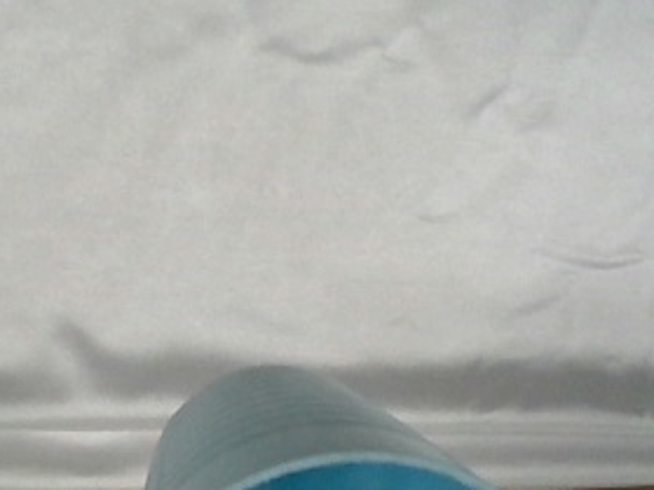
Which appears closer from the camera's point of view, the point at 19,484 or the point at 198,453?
the point at 198,453

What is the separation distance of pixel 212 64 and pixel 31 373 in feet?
0.60

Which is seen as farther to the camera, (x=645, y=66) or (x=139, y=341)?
(x=645, y=66)

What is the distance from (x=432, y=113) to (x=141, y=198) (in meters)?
0.16

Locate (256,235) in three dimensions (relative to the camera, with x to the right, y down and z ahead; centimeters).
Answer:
(-3.7, -0.5, 47.3)

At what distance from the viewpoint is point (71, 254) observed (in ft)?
1.50

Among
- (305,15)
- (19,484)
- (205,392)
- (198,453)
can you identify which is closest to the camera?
(198,453)

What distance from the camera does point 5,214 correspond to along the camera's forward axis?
17.78 inches

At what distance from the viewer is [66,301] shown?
45.5 cm

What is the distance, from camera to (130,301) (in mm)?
461

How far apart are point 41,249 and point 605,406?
12.03 inches

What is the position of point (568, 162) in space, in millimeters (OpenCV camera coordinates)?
(122, -42, 499)

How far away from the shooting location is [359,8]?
1.579 ft

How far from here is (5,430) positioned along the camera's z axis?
0.45 metres

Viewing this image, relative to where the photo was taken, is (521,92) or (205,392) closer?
(205,392)

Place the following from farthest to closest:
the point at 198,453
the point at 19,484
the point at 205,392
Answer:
the point at 19,484 > the point at 205,392 > the point at 198,453

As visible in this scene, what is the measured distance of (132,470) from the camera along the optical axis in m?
0.46

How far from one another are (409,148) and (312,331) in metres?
0.11

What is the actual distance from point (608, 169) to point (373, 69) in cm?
13.3

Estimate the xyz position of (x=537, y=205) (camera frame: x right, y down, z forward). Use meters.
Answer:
(0.107, -0.020, 0.496)

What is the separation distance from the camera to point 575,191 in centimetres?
50.0

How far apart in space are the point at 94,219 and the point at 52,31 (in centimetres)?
9.8

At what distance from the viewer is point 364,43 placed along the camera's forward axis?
0.48m
